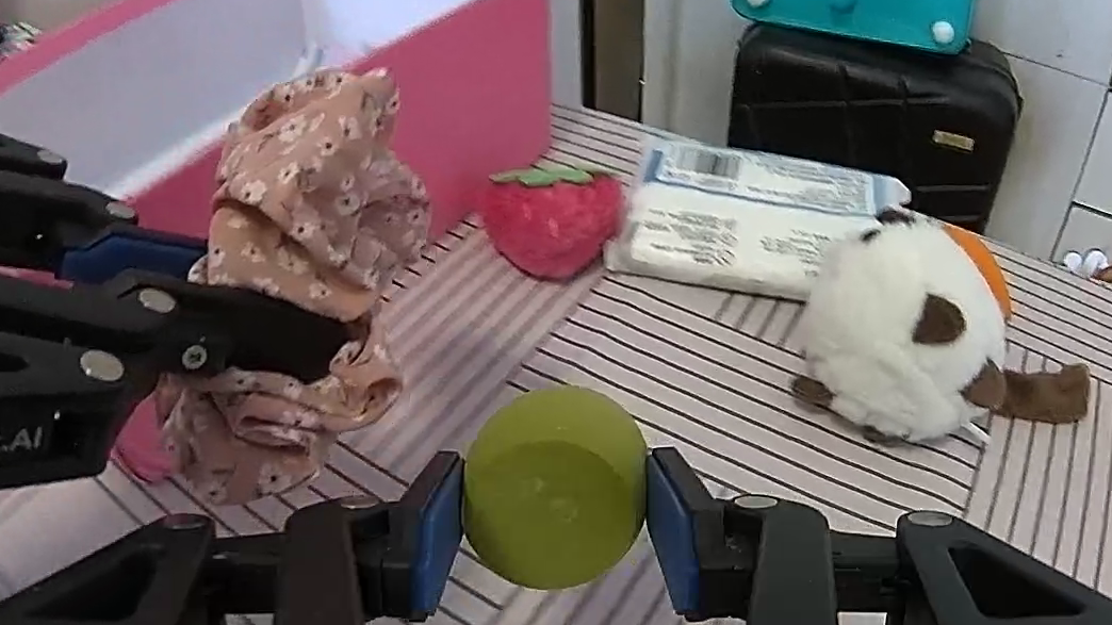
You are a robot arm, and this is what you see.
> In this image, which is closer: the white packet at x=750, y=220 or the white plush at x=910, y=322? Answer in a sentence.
Comparing how far the white packet at x=750, y=220 and the white plush at x=910, y=322 are from the camera, the nearer is the white plush.
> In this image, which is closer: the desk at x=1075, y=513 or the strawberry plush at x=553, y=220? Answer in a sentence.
Comparing how far the desk at x=1075, y=513 and the strawberry plush at x=553, y=220 are from the camera, the nearer is the desk.
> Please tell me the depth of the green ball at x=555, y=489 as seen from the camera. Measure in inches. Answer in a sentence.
Measured from the camera, the green ball at x=555, y=489 is 5.8 in away.
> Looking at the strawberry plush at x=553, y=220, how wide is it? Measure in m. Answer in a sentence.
The estimated width of the strawberry plush at x=553, y=220 is 0.061 m.
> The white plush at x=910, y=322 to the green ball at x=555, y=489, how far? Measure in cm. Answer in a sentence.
Going straight from the white plush at x=910, y=322 to the green ball at x=555, y=489 covers 14.6 cm.
